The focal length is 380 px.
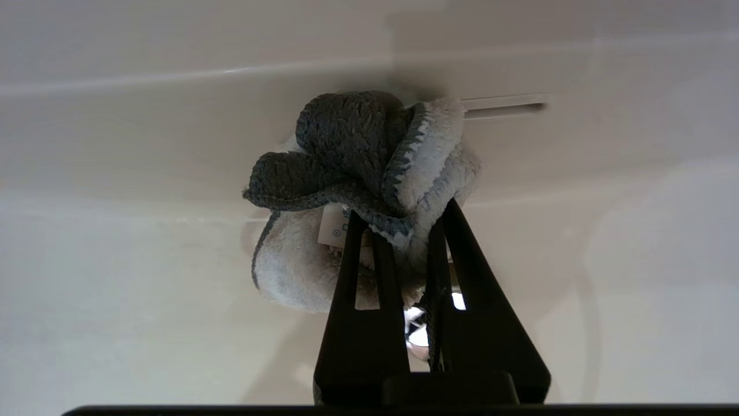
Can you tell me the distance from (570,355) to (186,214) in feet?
0.832

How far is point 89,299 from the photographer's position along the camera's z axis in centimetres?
22.2

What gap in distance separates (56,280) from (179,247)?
0.228ft

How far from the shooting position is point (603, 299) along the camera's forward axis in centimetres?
24.0

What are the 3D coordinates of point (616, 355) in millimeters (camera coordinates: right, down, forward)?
(157, 91, 237)

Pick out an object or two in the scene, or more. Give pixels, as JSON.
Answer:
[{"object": "towel", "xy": [358, 196]}]

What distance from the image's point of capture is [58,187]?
0.193 metres

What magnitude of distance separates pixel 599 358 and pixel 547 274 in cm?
6.2

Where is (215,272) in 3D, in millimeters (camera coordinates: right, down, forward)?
(-95, 37, 233)

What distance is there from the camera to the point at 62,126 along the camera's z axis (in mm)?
179

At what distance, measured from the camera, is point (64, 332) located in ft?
0.714

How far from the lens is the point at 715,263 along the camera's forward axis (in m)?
0.236

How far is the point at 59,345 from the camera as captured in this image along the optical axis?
217 mm

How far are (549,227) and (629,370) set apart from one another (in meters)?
0.103

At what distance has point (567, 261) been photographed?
0.243 metres
